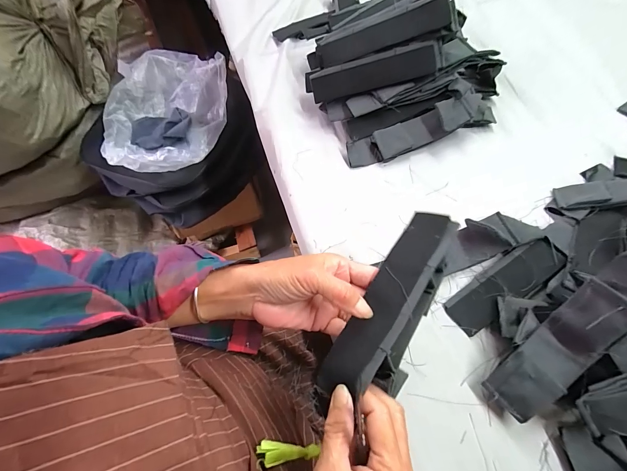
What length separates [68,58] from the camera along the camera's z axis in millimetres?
898

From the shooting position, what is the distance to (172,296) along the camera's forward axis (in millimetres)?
271

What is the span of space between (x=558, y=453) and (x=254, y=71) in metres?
0.71

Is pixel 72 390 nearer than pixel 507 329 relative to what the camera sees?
Yes

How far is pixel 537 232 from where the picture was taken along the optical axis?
1.231 feet

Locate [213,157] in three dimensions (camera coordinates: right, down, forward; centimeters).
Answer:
(-27.9, -21.8, 84.1)

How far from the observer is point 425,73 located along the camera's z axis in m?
0.45

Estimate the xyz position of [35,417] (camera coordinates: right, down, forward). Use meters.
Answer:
(-0.125, 0.081, 0.136)

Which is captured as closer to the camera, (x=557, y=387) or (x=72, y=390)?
(x=72, y=390)

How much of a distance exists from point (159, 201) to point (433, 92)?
0.74 m

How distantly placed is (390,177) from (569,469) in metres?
0.37

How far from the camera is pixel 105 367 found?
16.2 centimetres

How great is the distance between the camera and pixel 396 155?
1.540ft

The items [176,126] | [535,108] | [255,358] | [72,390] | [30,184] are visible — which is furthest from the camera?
[30,184]

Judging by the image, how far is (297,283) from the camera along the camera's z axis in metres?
0.25

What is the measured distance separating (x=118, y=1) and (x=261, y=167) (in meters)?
0.66

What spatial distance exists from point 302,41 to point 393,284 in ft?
1.98

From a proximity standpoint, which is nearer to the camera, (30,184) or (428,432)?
(428,432)

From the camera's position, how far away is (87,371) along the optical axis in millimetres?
156

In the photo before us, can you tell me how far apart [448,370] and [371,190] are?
0.25 m

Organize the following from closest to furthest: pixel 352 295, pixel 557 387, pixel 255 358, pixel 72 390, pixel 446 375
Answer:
pixel 72 390
pixel 352 295
pixel 557 387
pixel 446 375
pixel 255 358

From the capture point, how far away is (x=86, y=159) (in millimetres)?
895

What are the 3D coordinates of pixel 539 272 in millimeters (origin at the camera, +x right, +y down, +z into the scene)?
(264, 43, 353)
